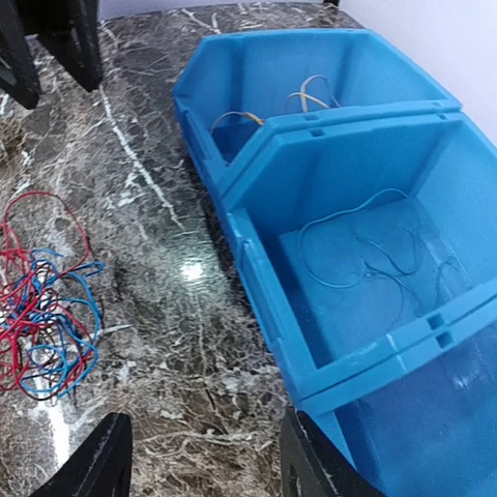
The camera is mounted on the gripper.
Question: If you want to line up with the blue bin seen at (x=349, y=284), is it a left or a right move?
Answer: For the blue bin seen at (x=349, y=284), it's right.

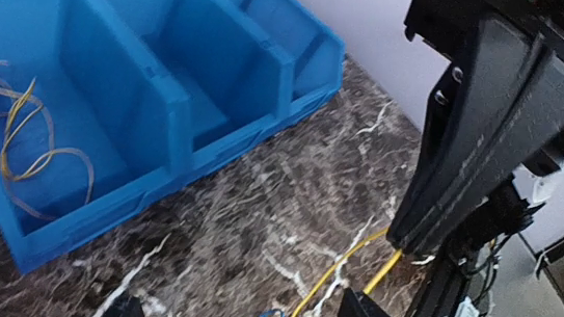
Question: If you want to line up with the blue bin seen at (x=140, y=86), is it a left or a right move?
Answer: For the blue bin seen at (x=140, y=86), it's left.

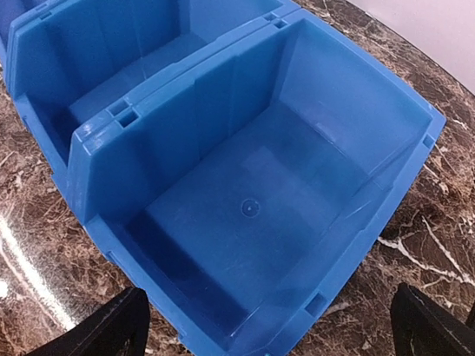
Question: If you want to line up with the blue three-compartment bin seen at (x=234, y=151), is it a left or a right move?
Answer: For the blue three-compartment bin seen at (x=234, y=151), it's left.

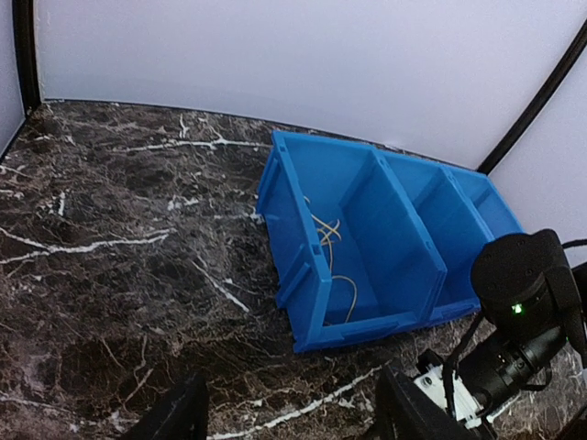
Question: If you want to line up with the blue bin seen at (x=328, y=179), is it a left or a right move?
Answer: For the blue bin seen at (x=328, y=179), it's right.

